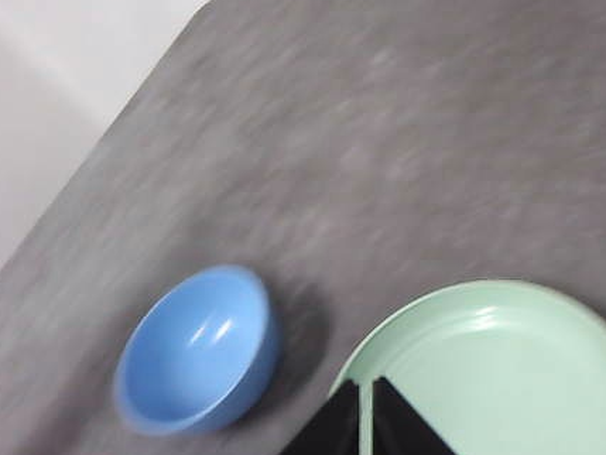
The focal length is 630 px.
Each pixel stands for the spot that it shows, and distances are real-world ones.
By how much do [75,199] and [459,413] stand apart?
613 millimetres

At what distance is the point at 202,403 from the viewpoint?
0.504 meters

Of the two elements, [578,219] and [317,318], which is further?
[317,318]

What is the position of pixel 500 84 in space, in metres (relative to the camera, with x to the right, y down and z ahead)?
(0.173, -0.126, 0.548)

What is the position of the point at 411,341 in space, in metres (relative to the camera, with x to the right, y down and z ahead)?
(0.073, 0.077, 0.424)

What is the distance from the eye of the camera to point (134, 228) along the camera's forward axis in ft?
2.383

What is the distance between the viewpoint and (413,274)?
0.474 meters

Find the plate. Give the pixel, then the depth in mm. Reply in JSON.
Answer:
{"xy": [521, 404], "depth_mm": 367}

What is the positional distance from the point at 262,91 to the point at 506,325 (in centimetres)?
46.3

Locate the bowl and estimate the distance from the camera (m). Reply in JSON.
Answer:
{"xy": [198, 352], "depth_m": 0.535}

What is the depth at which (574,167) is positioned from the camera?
17.85 inches

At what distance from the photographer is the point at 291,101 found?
0.715 m

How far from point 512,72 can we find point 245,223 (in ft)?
0.930

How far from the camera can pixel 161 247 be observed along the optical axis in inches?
26.63

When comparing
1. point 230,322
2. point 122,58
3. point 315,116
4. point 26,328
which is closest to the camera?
point 230,322

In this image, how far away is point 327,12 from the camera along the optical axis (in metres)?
0.796

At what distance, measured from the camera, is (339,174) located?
595 mm

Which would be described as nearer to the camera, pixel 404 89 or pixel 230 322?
pixel 230 322

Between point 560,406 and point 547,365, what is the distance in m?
0.027
